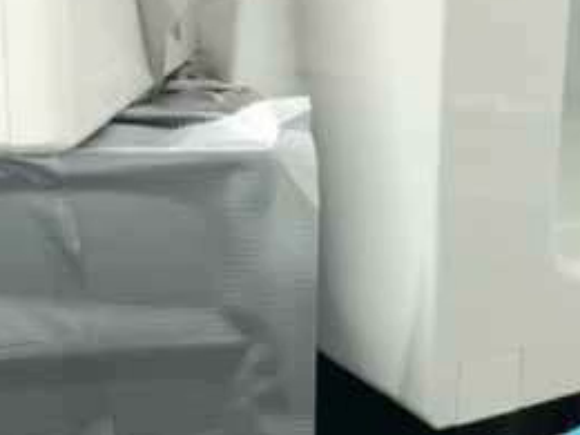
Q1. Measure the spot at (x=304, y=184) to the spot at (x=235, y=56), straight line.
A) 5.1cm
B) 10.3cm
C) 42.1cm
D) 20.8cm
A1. B)

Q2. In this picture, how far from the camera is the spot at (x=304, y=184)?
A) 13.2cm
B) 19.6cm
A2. B)

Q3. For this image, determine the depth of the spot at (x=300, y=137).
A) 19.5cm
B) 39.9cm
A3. A)

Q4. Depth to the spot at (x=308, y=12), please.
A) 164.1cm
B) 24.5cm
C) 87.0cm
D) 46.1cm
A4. B)

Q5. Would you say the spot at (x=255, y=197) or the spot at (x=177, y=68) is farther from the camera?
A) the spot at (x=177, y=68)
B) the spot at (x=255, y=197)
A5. A)

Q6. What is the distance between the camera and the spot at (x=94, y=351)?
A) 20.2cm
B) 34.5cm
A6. A)

